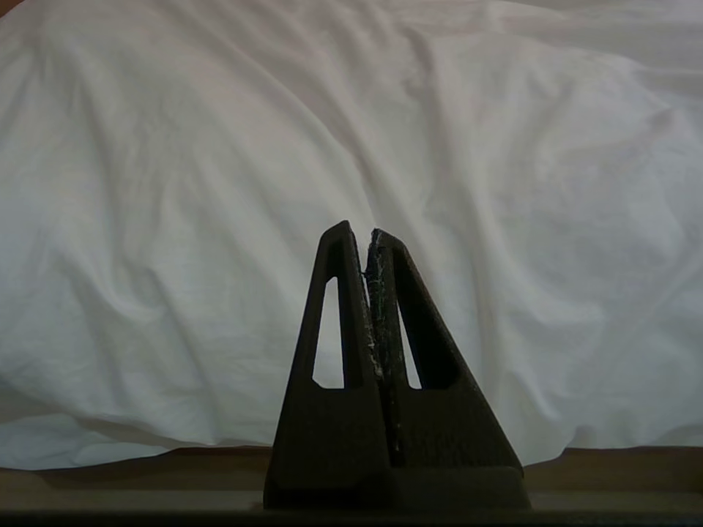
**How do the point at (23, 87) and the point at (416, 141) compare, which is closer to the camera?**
the point at (416, 141)

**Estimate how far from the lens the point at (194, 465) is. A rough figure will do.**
808 mm

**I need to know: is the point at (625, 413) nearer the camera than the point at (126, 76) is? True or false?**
true

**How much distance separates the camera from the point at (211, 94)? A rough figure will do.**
438 mm

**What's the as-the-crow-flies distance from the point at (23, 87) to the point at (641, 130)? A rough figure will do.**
608 mm

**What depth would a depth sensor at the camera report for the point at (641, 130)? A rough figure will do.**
410 mm

